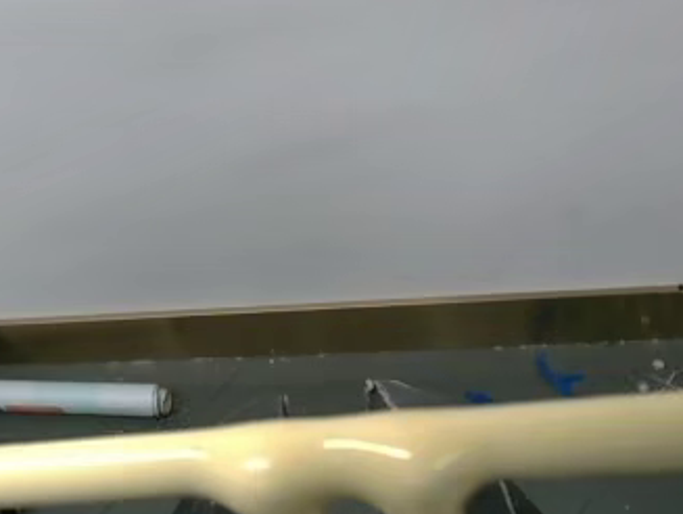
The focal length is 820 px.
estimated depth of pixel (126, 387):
108.9 cm.
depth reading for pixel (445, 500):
6.3 cm.
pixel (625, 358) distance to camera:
107.6 cm.
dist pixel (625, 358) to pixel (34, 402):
79.6 cm.
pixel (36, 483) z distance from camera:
6.3 cm.
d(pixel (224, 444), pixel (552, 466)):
2.6 cm.
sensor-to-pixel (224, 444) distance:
6.5 cm.
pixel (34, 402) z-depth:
110.5 cm.
